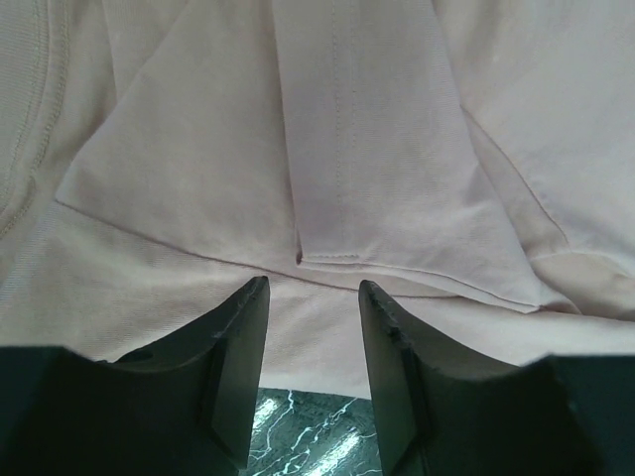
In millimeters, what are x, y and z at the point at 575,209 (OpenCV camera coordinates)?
(123, -15, 183)

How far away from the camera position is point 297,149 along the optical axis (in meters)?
0.155

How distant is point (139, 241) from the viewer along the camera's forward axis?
168mm

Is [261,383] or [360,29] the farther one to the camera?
[261,383]

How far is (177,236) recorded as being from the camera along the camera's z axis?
170 mm

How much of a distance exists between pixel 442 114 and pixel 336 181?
0.159 ft

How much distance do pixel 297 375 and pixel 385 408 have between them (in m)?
0.097

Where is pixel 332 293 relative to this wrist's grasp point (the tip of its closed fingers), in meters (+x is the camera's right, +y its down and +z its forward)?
(0.008, 0.004, 0.027)

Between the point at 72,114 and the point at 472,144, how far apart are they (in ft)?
0.518

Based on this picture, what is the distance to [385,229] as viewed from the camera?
16.5 cm

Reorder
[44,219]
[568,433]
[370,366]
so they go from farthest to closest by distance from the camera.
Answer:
[44,219]
[370,366]
[568,433]

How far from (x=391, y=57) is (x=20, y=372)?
0.492ft

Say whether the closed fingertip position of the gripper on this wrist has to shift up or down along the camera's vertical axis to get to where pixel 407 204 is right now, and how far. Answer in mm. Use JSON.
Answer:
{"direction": "up", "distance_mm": 35}

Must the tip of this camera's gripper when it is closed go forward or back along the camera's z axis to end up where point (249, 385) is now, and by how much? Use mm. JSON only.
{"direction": "back", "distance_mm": 30}

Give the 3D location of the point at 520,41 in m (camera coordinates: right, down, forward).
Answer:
(0.078, -0.078, 0.148)

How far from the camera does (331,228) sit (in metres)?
0.164

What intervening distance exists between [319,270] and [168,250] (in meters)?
0.068

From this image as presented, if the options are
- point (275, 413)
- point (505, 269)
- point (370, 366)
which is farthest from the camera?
point (275, 413)

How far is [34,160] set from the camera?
0.483 ft

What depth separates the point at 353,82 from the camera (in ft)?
0.485

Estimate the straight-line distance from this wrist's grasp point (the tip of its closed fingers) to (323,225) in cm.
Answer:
3.0

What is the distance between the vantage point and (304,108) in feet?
0.491

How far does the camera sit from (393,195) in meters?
0.159

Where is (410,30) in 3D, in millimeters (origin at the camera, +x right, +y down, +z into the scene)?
(34, -80, 144)

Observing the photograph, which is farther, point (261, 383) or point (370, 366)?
point (261, 383)

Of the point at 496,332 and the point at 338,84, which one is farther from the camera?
the point at 496,332

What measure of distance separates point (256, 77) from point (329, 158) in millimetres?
41
